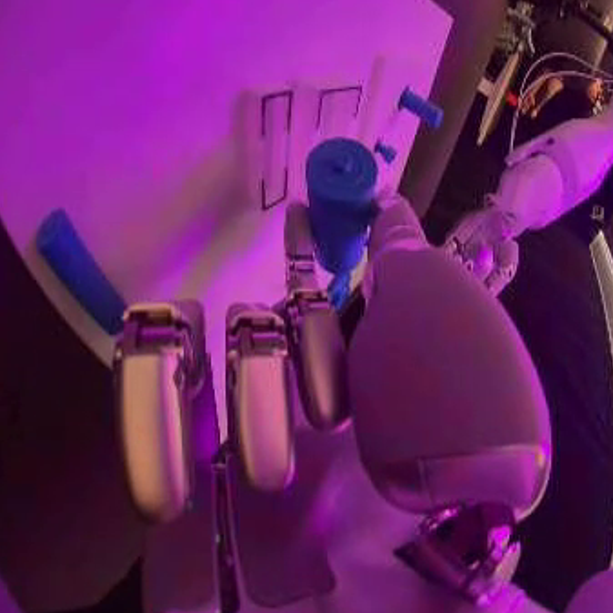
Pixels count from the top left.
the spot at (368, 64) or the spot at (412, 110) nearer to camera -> spot at (368, 64)
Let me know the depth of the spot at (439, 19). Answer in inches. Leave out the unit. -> 6.3
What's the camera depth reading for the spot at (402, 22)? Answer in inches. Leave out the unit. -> 5.3
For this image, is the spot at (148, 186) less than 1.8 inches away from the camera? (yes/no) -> no
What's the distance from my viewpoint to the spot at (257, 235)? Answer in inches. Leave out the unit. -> 6.7
